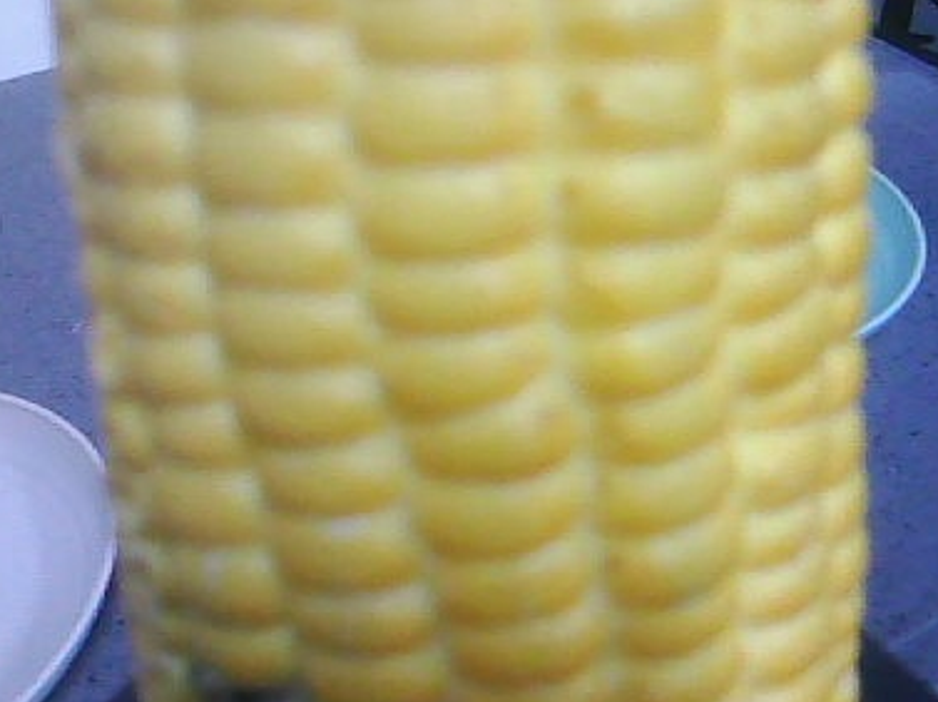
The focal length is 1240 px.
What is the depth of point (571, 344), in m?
0.06
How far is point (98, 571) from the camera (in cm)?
46.6
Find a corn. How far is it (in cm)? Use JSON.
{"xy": [466, 95], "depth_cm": 6.0}
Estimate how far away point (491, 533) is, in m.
0.07
